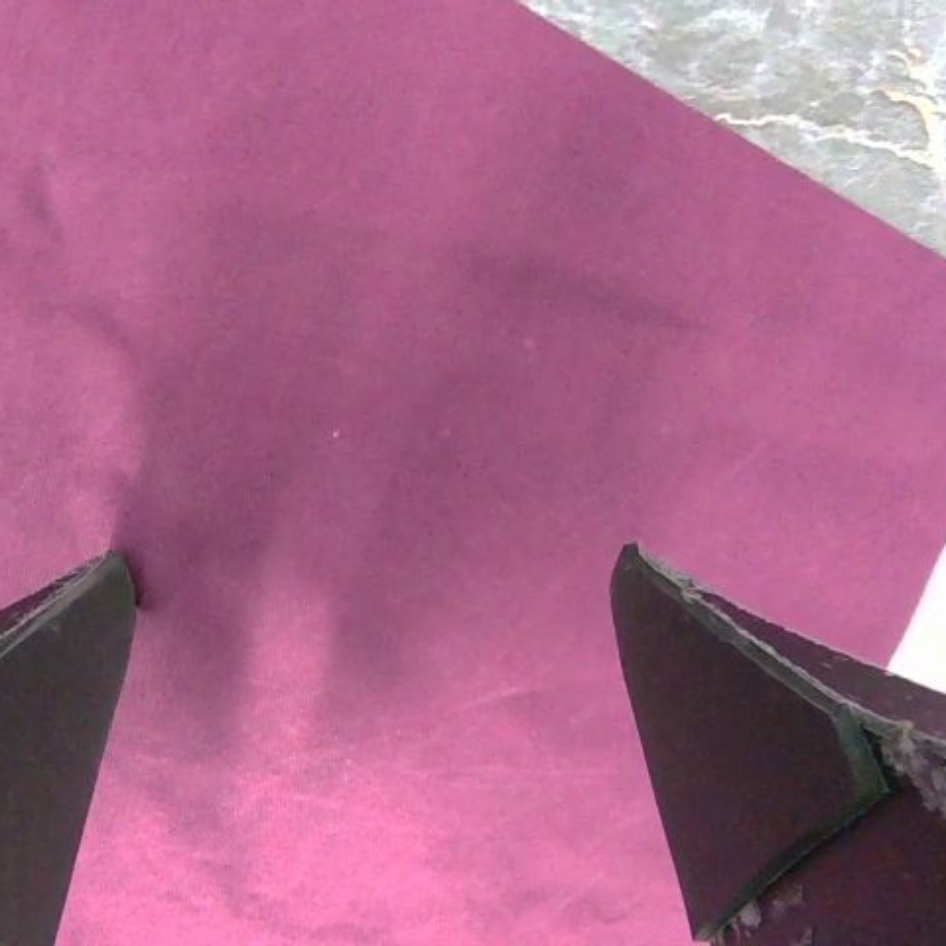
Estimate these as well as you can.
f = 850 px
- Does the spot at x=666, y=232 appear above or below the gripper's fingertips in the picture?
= above
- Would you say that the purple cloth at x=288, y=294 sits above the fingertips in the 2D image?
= yes
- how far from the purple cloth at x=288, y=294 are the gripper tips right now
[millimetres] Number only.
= 50
